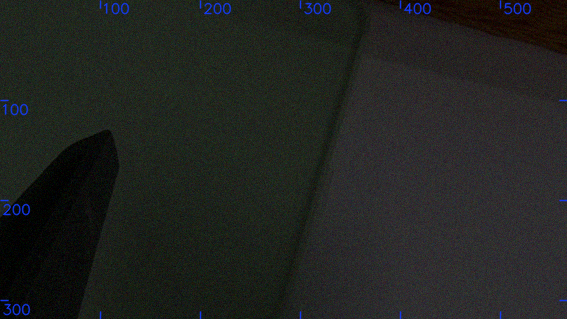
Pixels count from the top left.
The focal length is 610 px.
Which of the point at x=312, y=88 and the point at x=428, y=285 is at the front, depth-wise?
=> the point at x=428, y=285
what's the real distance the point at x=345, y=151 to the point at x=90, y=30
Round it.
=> 18 centimetres
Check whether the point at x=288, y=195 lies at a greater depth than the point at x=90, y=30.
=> nope
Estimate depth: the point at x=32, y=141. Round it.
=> 35 centimetres
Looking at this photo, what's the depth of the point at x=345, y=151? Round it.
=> 35 centimetres
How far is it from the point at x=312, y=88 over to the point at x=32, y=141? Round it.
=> 17 centimetres
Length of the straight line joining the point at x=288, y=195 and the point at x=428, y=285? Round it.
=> 9 centimetres
